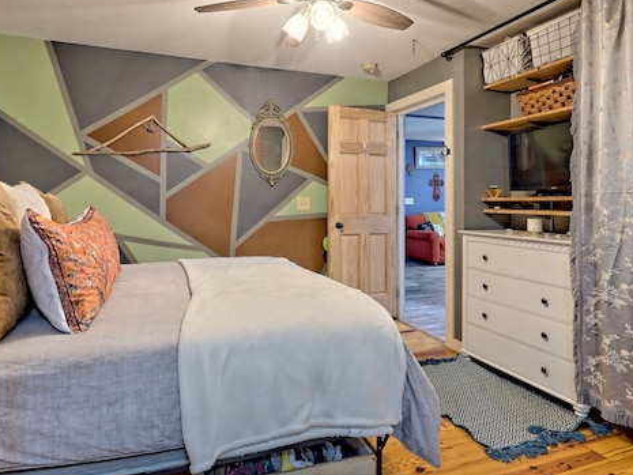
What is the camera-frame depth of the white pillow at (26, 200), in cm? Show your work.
Edges: (1, 182), (18, 224)
Real span across the view: about 20.9 cm
Span in the image = sqrt((18 - 1)^2 + (224 - 182)^2) = 45 px
Focal length: about 410 px
Depth = focal length * real span / span in the image = 410 * 20.9 / 45 = 190.4 cm
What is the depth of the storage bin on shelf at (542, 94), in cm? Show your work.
Edges: (517, 102), (575, 88)
Real span across the view: about 37.9 cm
Span in the image = sqrt((575 - 517)^2 + (102 - 88)^2) = 60 px
Depth = focal length * real span / span in the image = 410 * 37.9 / 60 = 259.0 cm
